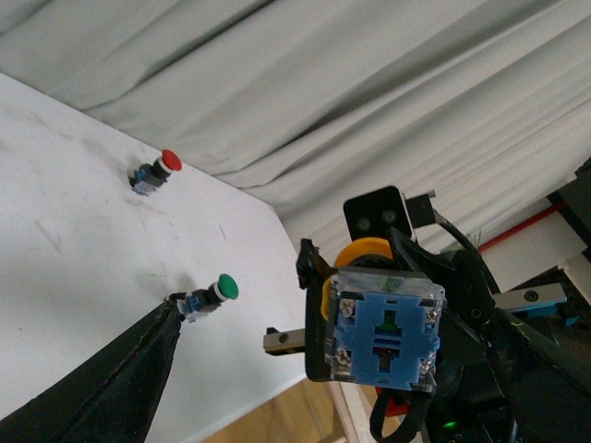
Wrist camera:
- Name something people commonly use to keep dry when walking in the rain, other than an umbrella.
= A raincoat
- Does the red-capped switch at (155, 172) lie farther from the camera than the table at (65, 258)? Write 1 for yes and 0 for no.
= 1
- Camera-to-green-capped switch at (208, 297) range (centimetres)? Digits only.
= 49.3
- is the spot at pixel (163, 81) further away than 100 centimetres from cam
Write 1 for yes and 0 for no.
= 0
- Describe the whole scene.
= Two small switches, one with a red cap and one with a green cap, lie on a white table. In the foreground is dark gripper hardware with a blue and clear plastic block near its tip. Pale curtains hang in folds behind the table.
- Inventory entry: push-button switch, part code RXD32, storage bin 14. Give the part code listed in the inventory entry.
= The part code listed is RXD32.
- Which lies at a shorter distance from the camera: the spot at pixel (392, 194) or the spot at pixel (322, 125)?
= spot at pixel (392, 194)
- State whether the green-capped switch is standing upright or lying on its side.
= Lying on its side
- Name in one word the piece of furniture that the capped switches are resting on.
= Table
